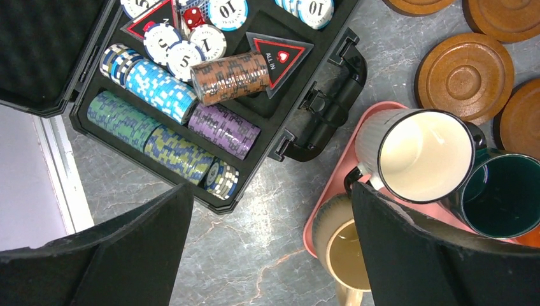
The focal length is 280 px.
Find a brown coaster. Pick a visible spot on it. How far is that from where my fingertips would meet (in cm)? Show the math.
Where the fingertips would meet: pixel (270, 188), depth ~ 14.9 cm
Brown coaster: pixel (465, 69), depth ~ 32.3 cm
Forward = object depth - fingertip depth = 32.3 - 14.9 = 17.4 cm
Right of the fingertips ~ 22.9 cm
Down from the fingertips ~ -11.8 cm
Straight-line distance = sqrt(forward**2 + right**2 + down**2) = sqrt(17.4**2 + 22.9**2 + (-11.8)**2) = 31.1 cm
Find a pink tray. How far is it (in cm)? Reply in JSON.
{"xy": [348, 160], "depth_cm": 34.6}
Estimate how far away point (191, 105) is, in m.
0.283
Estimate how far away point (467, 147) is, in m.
0.251
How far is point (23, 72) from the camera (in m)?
0.276
